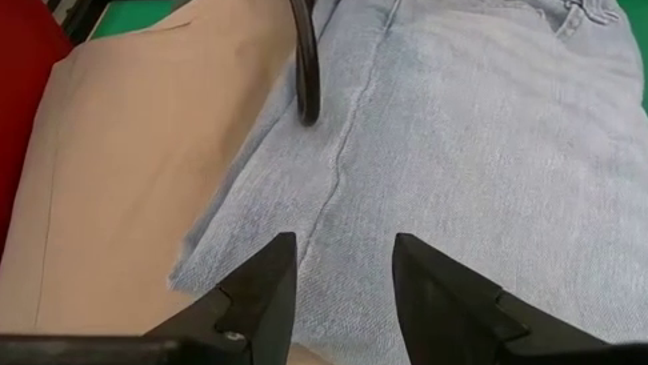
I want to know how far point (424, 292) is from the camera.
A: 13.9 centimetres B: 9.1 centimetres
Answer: B
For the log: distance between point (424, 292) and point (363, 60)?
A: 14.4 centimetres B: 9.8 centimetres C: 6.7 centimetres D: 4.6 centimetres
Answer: A
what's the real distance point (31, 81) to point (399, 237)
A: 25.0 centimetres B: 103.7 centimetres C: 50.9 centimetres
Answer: A
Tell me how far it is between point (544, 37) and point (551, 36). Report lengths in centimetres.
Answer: 1.0 centimetres.
